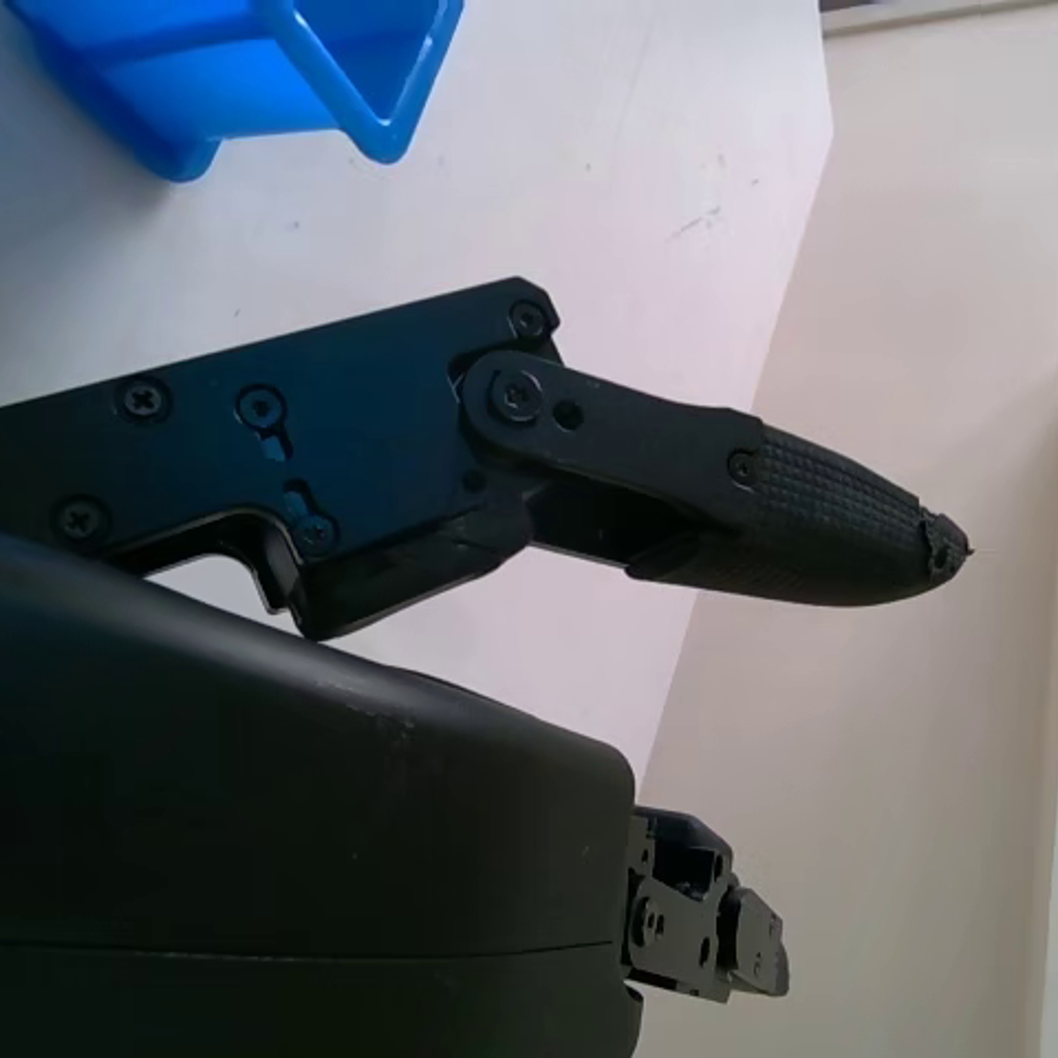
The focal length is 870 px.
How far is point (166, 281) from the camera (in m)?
0.222
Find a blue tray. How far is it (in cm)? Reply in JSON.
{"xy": [252, 67], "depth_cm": 17.8}
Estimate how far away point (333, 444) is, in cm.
8.1
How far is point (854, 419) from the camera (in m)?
0.711
